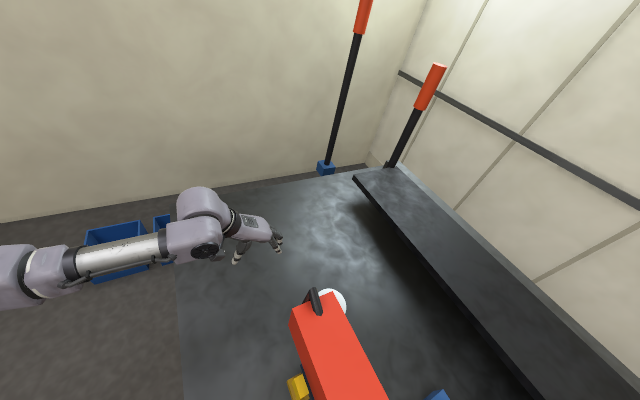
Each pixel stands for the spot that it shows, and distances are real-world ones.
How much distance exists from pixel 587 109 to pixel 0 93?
3.05 m

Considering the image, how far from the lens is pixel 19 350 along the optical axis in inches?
44.59

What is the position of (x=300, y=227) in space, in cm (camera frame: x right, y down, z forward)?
(-7.9, 11.2, 91.9)

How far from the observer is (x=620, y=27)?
1056 mm

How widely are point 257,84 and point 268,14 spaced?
426 millimetres

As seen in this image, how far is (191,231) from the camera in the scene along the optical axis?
1.216 ft

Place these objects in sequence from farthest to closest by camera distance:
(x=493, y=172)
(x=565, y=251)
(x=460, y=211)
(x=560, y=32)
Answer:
(x=460, y=211) > (x=493, y=172) > (x=565, y=251) > (x=560, y=32)

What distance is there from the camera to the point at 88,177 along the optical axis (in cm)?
160.2

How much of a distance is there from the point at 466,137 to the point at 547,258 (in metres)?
0.97

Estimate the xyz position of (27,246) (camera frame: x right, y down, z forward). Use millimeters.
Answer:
(-408, 65, 315)

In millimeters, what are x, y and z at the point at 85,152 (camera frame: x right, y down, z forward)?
(-1551, -314, 1492)

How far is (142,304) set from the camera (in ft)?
4.48

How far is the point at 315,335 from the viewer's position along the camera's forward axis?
44.7 cm

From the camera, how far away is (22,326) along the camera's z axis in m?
1.20

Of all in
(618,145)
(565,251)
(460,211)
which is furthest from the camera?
(460,211)

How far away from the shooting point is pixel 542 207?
143.8 centimetres

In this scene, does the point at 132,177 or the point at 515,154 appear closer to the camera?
the point at 515,154

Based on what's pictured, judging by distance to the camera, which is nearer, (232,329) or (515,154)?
(232,329)

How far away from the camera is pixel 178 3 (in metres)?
1.21

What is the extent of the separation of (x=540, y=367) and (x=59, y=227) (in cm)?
264.9

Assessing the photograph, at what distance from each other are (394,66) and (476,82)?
0.76 meters

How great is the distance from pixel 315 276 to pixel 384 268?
0.883ft
